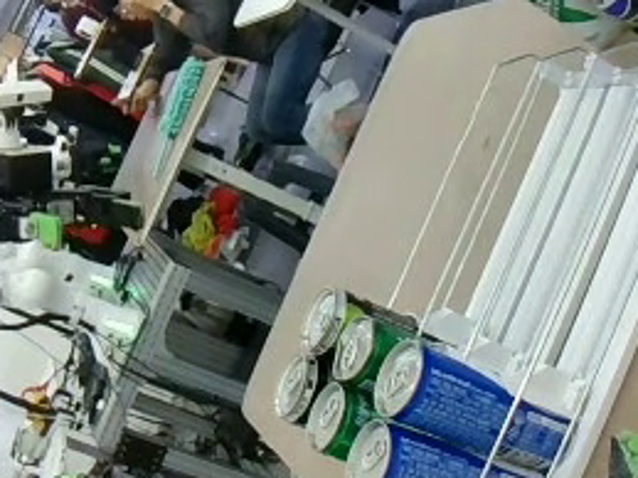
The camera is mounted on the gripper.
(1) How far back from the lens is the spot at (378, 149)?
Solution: 114.3 cm
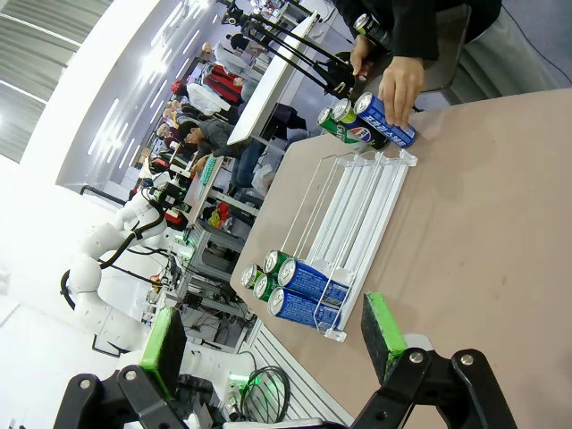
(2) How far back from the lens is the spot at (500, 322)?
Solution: 33.2 cm
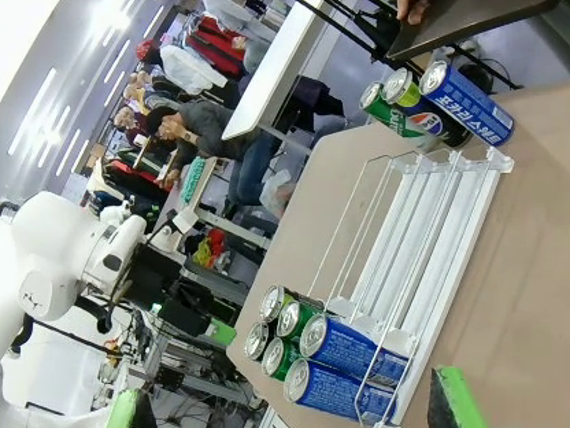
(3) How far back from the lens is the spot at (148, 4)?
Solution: 432.4 cm
